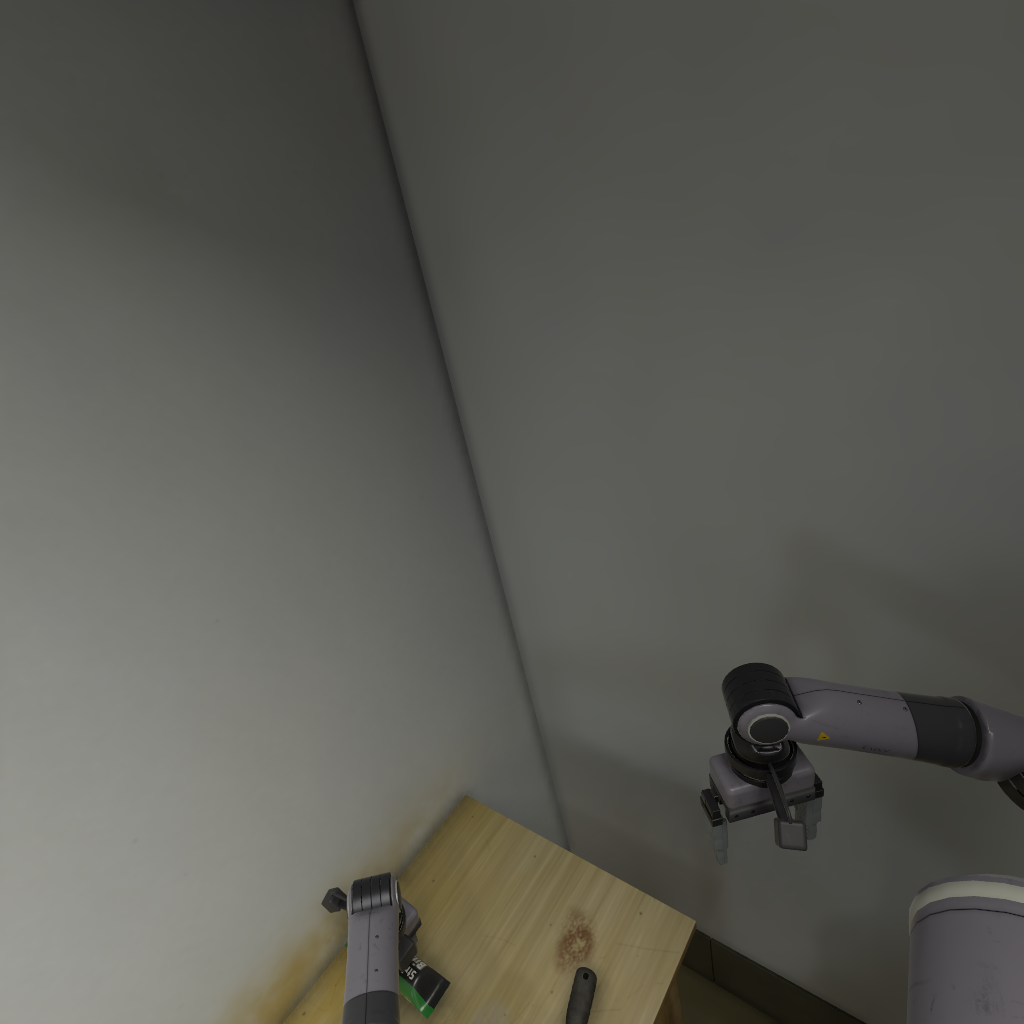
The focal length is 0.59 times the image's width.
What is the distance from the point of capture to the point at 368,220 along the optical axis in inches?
34.53

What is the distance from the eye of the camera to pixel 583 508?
1.02 metres

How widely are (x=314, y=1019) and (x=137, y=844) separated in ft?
1.49

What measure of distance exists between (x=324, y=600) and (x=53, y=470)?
1.249 ft

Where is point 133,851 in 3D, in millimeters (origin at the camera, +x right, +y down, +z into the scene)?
(-450, 403, 738)

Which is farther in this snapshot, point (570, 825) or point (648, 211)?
point (570, 825)

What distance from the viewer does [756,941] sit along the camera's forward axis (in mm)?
1348

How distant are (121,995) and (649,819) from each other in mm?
987

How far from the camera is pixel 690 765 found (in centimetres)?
118.2

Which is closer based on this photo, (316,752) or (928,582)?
(928,582)

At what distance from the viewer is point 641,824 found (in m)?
1.39

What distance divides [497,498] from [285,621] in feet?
1.41

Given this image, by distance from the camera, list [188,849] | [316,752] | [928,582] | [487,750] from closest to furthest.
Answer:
[928,582] < [188,849] < [316,752] < [487,750]

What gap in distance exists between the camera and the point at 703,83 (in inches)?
24.77

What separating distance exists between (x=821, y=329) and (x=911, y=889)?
3.045ft

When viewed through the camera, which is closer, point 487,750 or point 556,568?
point 556,568

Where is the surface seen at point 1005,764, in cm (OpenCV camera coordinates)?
(45.5, 23.3, 57.3)

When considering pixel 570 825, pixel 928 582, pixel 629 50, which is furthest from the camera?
pixel 570 825

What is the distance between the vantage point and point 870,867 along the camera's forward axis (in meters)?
1.04

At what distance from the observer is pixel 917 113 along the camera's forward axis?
0.55m

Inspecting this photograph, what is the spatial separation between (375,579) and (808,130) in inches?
31.03

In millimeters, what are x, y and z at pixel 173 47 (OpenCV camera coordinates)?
(-357, -490, 655)

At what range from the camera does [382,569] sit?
3.244 ft
